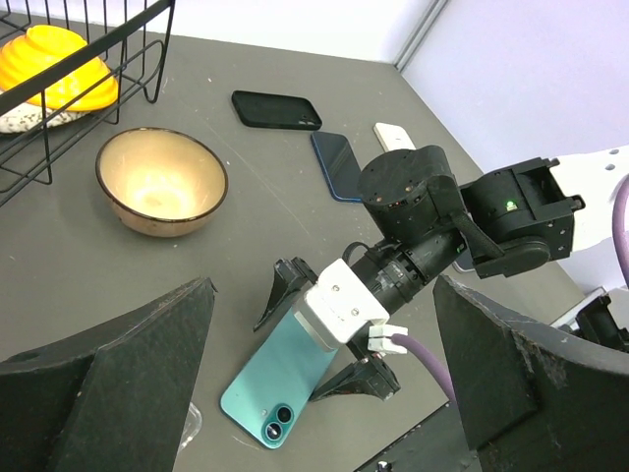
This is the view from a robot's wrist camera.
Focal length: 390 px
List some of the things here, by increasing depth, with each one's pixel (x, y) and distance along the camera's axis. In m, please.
black wire basket: [114, 32]; 0.362 m
white speckled bowl: [25, 117]; 0.401 m
yellow bowl: [28, 55]; 0.402 m
beige bowl: [157, 182]; 0.441 m
black phone case: [254, 109]; 0.623 m

